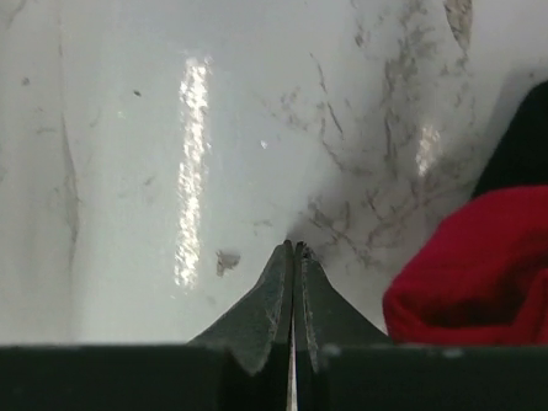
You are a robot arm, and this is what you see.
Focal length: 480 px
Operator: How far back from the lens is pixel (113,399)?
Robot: 33 mm.
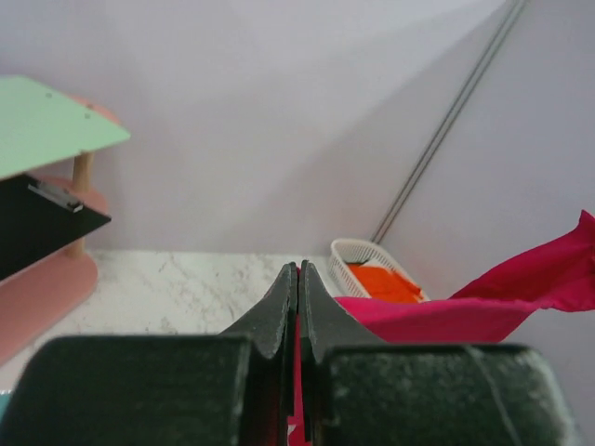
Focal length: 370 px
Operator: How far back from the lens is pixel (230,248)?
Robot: 1028 mm.
